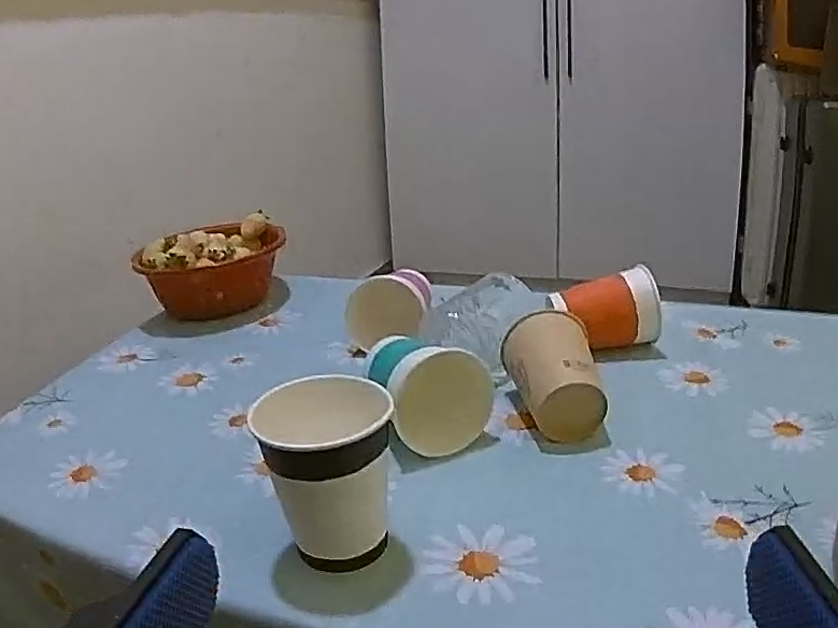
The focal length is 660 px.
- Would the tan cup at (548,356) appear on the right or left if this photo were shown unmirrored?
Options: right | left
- right
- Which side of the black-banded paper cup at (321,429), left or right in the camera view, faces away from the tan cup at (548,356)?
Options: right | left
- left
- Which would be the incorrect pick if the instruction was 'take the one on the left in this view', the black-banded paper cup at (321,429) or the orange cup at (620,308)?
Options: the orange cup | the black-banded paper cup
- the orange cup
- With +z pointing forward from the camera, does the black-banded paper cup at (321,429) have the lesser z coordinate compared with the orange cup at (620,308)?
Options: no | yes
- yes
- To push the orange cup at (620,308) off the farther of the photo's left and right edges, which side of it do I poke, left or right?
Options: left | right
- right
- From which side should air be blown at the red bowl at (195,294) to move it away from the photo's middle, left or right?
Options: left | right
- right
